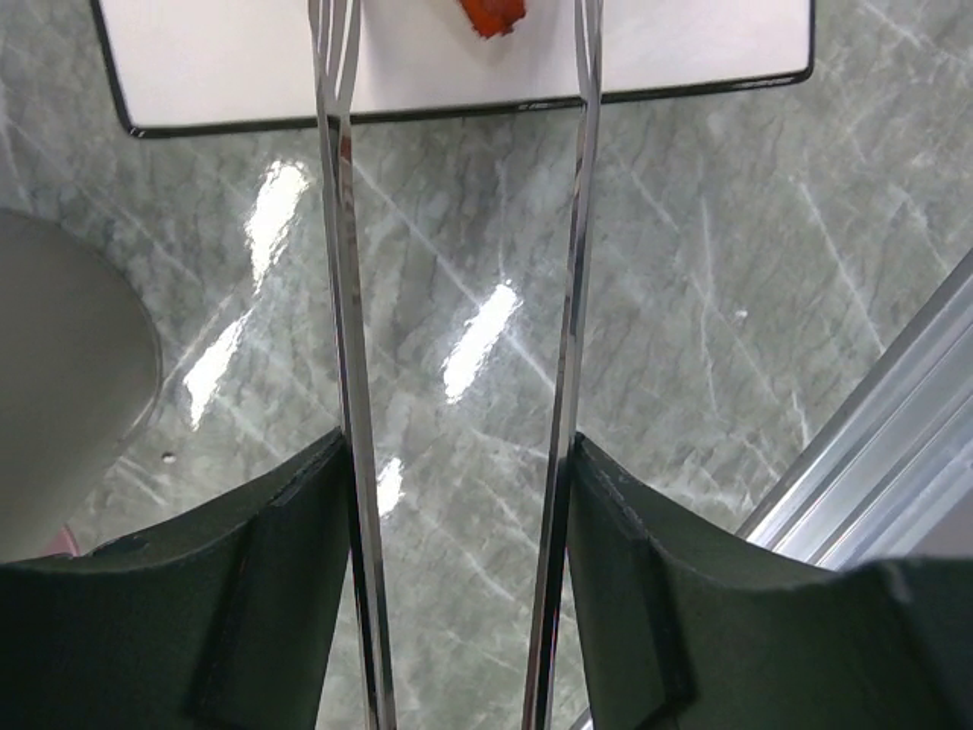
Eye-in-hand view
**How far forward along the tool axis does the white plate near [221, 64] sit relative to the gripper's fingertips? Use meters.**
0.098

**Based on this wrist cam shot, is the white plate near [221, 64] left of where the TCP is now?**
yes

